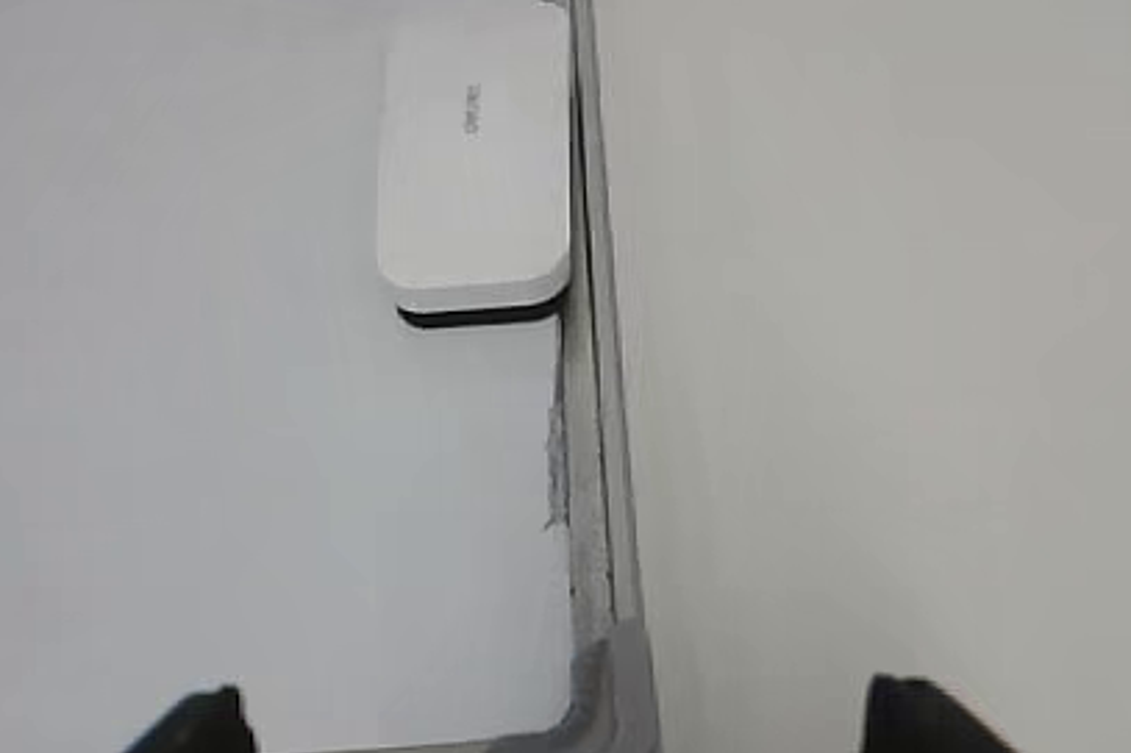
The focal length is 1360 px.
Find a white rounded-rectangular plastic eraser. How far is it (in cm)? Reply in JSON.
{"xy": [473, 173], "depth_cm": 43.1}
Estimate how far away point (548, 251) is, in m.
0.397
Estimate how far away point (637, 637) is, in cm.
33.2
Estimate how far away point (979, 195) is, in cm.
42.7
